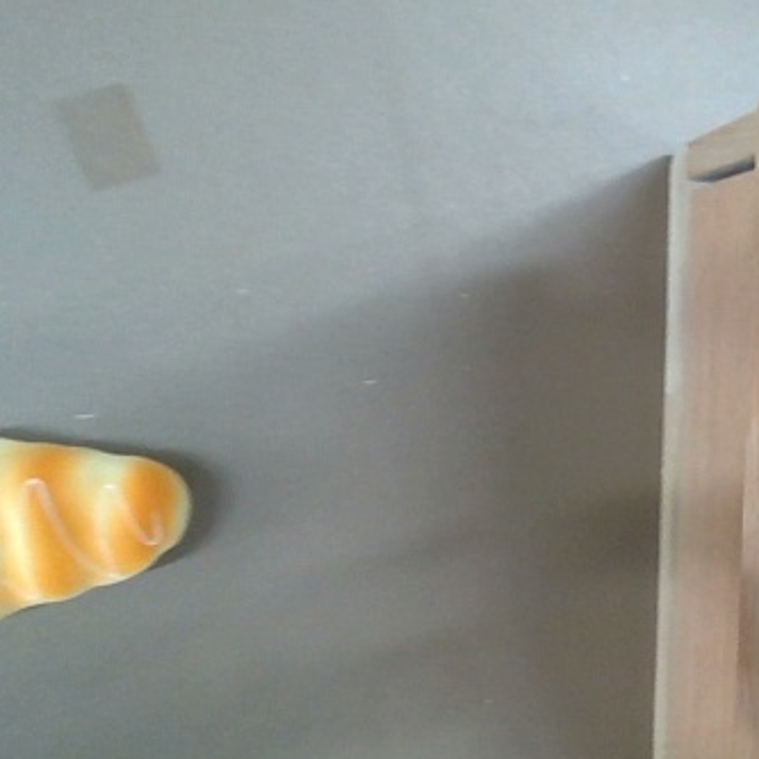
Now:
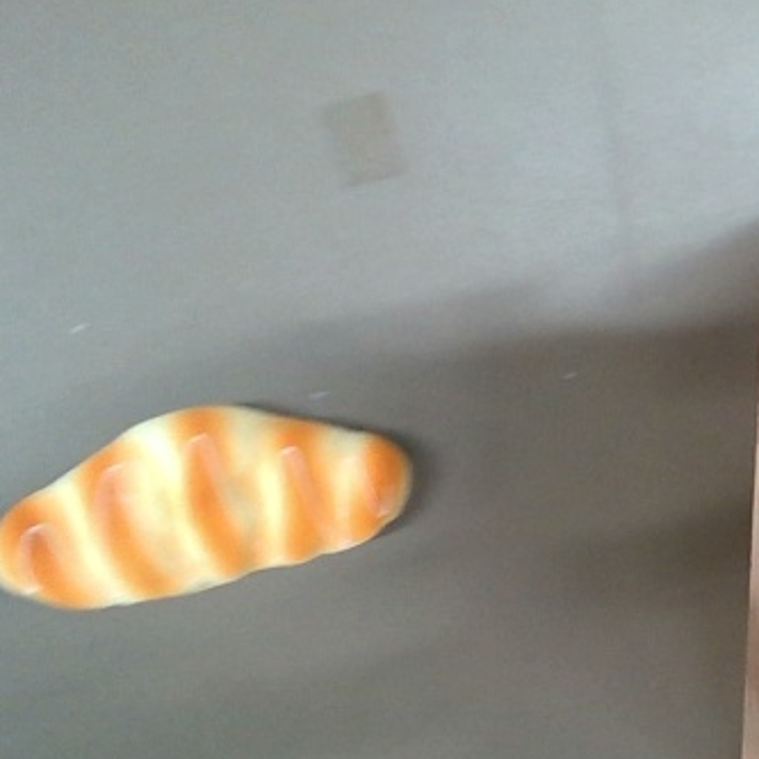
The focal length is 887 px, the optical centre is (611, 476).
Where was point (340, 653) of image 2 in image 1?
[134, 688]
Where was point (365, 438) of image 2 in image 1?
[130, 462]
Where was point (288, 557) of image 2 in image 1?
[46, 594]
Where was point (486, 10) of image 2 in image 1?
out of view
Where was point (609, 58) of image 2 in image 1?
[388, 34]
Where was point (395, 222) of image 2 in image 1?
[155, 224]
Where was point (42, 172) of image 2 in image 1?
out of view
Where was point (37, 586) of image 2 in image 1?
out of view
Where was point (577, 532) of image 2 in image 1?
[391, 547]
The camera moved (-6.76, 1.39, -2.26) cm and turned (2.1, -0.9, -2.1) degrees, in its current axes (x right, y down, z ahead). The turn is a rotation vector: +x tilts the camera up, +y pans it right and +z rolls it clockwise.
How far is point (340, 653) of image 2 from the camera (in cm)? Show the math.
Match in image 1: (134, 688)
Lens distortion: small
Corrected for the turn = (134, 688) rotated by (-2.1, 0.9, 2.1) degrees = (140, 703)
Shift in x = 140 - 340 = -200 px
Pixels from centre = 140 - 611 = -471 px
Depth = (focal length × move right - pixels from centre × move ahead) / shift = (887 × (-6.76) - (-471) × (-2.26)) / (-200) = (-5996.12 - 1064.46) / (-200) = -7060.58 / (-200) = 35.3 cm
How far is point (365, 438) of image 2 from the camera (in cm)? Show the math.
Match in image 1: (130, 462)
Lens distortion: small
Corrected for the turn = (130, 462) rotated by (-2.1, 0.9, 2.1) degrees = (148, 477)
Shift in x = 148 - 365 = -217 px
Pixels from centre = 148 - 611 = -463 px
Depth = (focal length × move right - pixels from centre × move ahead) / shift = (887 × (-6.76) - (-463) × (-2.26)) / (-217) = (-5996.12 - 1046.38) / (-217) = -7042.5 / (-217) = 32.5 cm
